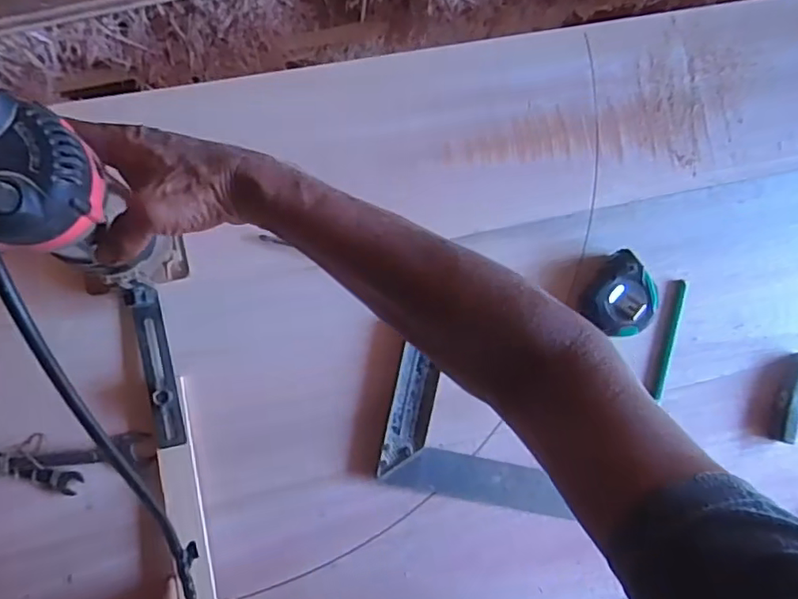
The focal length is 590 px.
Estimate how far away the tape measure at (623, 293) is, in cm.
56.6
